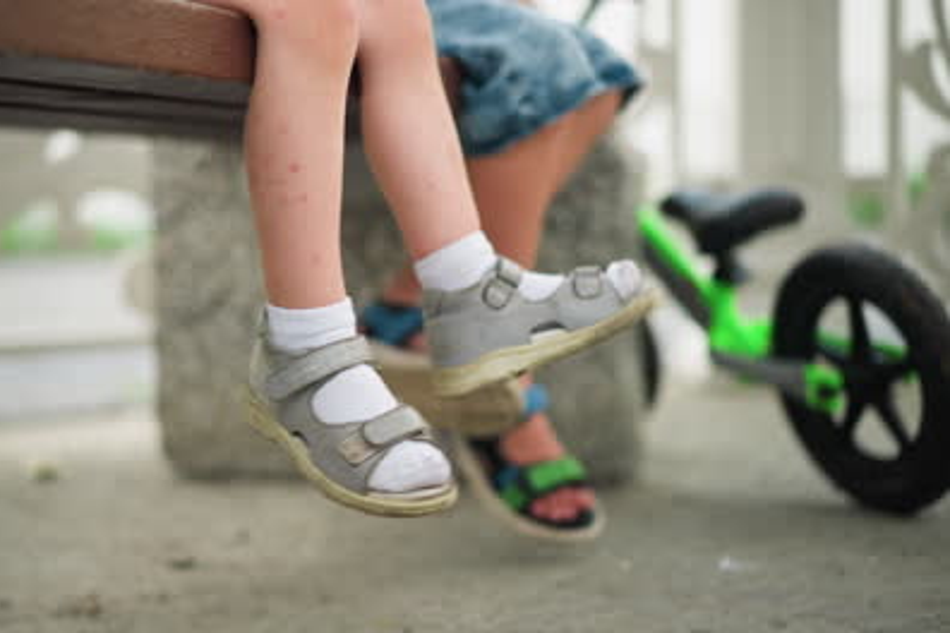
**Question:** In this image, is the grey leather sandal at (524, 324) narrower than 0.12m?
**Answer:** Yes

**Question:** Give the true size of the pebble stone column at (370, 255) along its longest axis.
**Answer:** Around 0.47m

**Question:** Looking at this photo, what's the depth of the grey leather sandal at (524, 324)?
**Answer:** Around 1.08m

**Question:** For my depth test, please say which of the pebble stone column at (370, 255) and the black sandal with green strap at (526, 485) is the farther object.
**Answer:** The pebble stone column

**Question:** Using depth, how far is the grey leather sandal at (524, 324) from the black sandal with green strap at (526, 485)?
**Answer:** Around 0.26m

